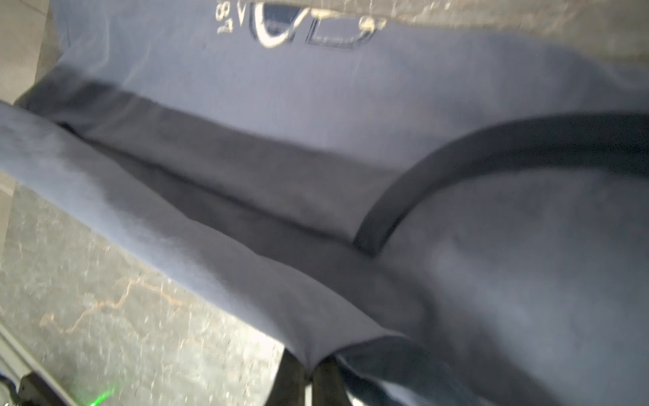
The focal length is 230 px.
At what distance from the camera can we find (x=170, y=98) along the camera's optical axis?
227mm

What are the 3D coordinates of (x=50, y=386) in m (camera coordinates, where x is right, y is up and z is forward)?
(-0.347, -0.228, 0.300)

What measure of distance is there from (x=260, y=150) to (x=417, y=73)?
0.128 meters

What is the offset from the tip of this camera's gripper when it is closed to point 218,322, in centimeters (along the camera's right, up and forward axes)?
(-8.7, -5.5, 11.9)

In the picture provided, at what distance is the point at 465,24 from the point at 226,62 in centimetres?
18.7

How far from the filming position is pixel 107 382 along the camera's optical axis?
0.264 metres

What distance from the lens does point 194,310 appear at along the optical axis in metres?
0.223

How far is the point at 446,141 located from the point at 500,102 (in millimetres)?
38

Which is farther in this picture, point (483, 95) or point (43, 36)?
point (43, 36)

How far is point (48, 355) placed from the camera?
0.991 feet

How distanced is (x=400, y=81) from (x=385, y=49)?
2.5cm

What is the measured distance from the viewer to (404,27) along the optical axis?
0.159m

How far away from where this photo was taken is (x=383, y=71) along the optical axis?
6.39 inches

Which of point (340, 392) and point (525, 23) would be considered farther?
point (525, 23)

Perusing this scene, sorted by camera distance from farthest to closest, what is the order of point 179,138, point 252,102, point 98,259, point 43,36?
1. point 43,36
2. point 98,259
3. point 179,138
4. point 252,102

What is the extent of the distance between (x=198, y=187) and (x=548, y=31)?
0.896 ft

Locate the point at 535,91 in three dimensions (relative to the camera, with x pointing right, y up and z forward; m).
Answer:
(0.135, 0.063, 0.138)

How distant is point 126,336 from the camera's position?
25.4 cm

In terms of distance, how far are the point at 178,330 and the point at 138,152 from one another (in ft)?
0.575

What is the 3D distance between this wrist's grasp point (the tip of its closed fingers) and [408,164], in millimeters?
116

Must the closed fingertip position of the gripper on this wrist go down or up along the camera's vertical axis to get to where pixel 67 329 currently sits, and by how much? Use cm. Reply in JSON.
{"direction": "down", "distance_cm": 10.1}

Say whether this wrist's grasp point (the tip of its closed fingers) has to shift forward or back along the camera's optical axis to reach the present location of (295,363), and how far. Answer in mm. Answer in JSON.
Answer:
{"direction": "back", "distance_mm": 25}

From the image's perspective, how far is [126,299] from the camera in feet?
0.837

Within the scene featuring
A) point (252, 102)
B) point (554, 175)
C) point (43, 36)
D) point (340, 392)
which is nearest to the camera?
point (340, 392)

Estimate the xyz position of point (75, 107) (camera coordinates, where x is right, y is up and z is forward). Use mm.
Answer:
(-283, 106, 270)

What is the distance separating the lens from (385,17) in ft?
0.536
